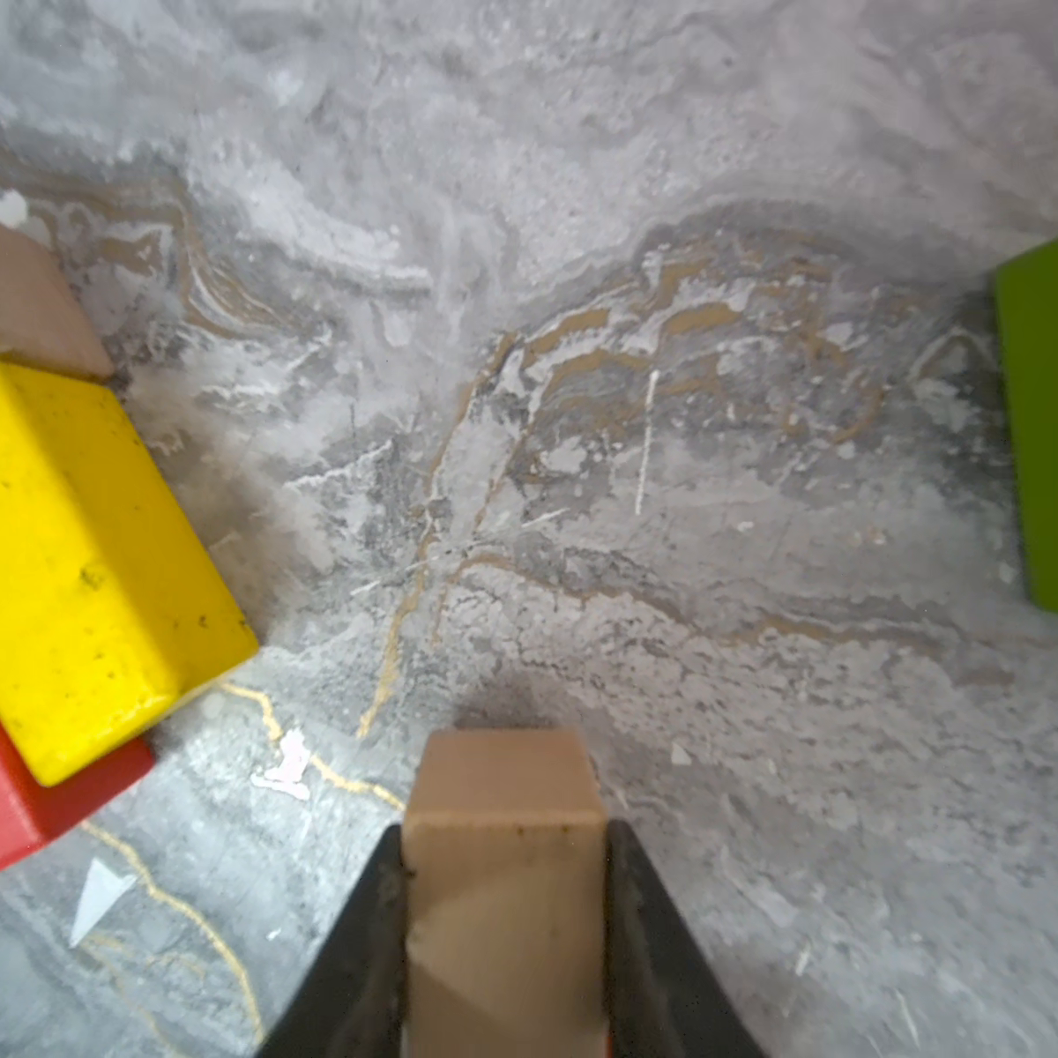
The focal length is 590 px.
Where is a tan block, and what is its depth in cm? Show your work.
Location: (506, 817)
Edge pixels: (407, 893), (603, 893)
Size in the image = 603 - 407 = 196 px
Physical size ≈ 2.6 cm
Depth = focal length × physical size / size in the image = 590 × 2.6 / 196 = 7.8 cm
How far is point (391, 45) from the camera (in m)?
0.113
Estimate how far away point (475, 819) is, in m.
0.078
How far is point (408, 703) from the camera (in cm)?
11.8
